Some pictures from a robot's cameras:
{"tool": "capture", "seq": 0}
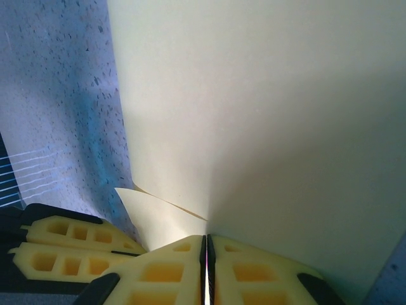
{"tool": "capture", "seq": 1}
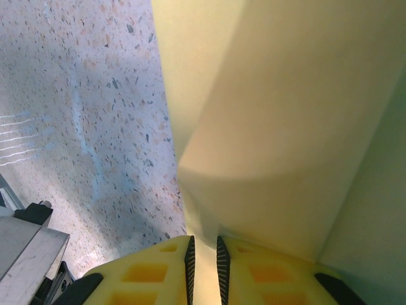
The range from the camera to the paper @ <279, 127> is 2.5 inches.
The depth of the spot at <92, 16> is 4.2 inches.
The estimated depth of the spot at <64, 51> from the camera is 5.4 inches.
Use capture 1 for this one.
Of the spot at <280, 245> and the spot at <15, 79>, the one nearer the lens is the spot at <280, 245>.
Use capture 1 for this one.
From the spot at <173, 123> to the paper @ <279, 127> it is 1.6 inches.
